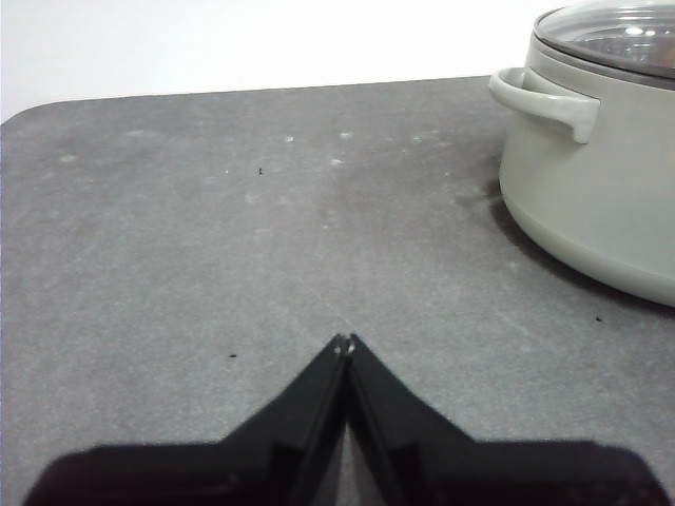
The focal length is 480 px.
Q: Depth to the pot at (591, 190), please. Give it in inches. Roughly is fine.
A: 11 in.
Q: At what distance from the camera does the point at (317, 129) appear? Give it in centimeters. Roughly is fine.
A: 56 cm.
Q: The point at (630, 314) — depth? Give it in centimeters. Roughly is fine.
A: 29 cm.
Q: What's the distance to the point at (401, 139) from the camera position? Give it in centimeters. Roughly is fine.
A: 53 cm.
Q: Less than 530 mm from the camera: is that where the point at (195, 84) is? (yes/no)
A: No.
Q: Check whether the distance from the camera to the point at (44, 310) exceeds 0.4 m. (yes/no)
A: No.
